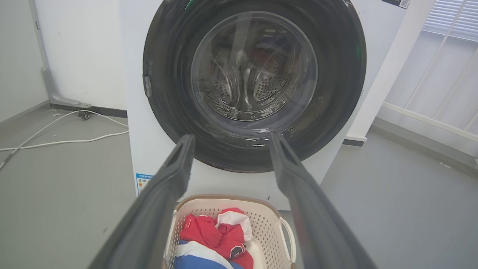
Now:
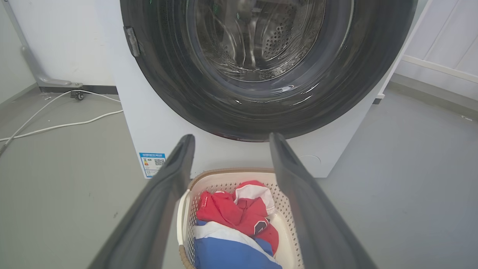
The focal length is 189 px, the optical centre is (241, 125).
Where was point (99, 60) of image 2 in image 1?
[110, 86]
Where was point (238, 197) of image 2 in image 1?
[219, 222]
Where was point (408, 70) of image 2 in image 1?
[391, 117]
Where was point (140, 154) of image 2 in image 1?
[136, 174]
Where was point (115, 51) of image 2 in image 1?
[132, 90]
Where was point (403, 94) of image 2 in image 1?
[387, 139]
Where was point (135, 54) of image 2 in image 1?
[148, 95]
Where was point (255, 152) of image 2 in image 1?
[239, 182]
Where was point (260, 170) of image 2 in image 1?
[242, 198]
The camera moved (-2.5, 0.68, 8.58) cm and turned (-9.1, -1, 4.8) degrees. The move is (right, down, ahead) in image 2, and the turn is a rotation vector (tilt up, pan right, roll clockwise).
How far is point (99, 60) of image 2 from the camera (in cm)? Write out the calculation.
Match in image 1: (110, 86)
Lens distortion: small
Corrected for the turn = (110, 86) rotated by (9.1, 1, -4.8) degrees = (105, 66)
Parallax in x = 105 − 99 = 6 px, too small to triangulate
Estimated depth ≈ 89.8 cm
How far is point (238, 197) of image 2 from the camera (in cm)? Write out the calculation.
Match in image 1: (219, 222)
Lens distortion: small
Corrected for the turn = (219, 222) rotated by (9.1, 1, -4.8) degrees = (230, 188)
Parallax in y = 188 − 197 = -9 px, too small to triangulate
Estimated depth ≈ 49.3 cm
